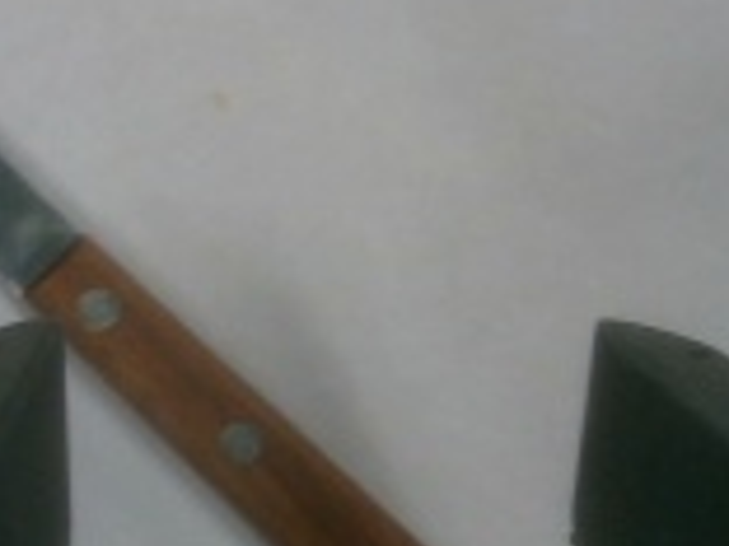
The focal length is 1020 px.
Query: If I'm looking through this camera, how far away is the wood-handled knife located at (273,483), in cm? Roughly is fine. Write numbers in words.
Result: fifteen centimetres
Query: What's the depth of the surface at (628,315) in this frame, in cm? Roughly is fine. Write numbers in words.
Result: sixteen centimetres
Query: depth check: the surface at (717,371) beyond the surface at (119,151)?
Result: no
Query: i need the depth for the surface at (245,408)
I need it in cm. Roughly is fine. Write numbers in words.
Result: fifteen centimetres
Query: please estimate depth for the surface at (128,315)
I need it in cm. Roughly is fine. Write numbers in words.
Result: fifteen centimetres
Query: What depth does the camera see the surface at (203,291) at, in cm? Roughly is fine. Write numbers in words.
Result: fifteen centimetres
